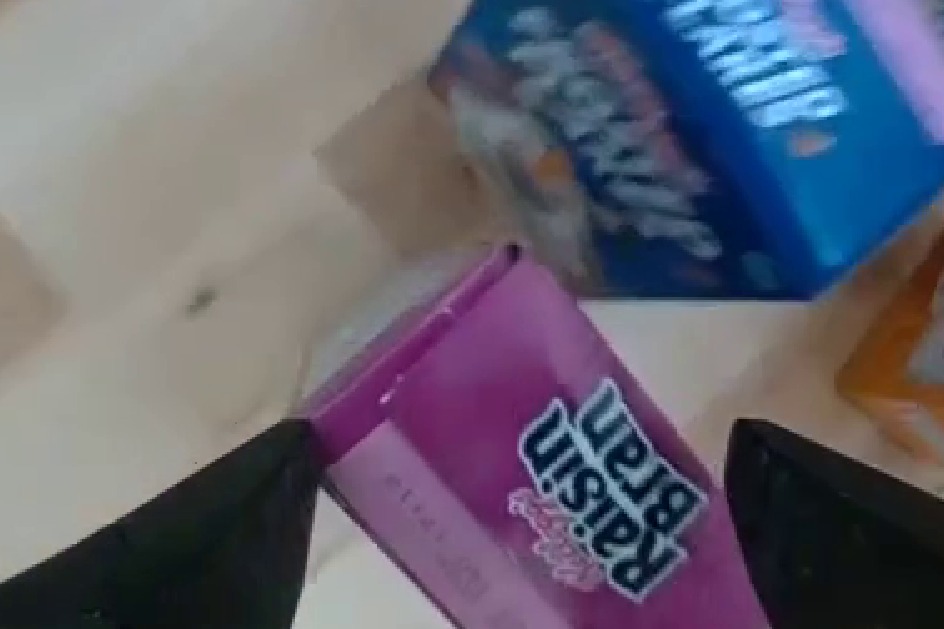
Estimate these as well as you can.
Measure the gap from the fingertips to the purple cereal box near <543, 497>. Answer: About 0.006 m.
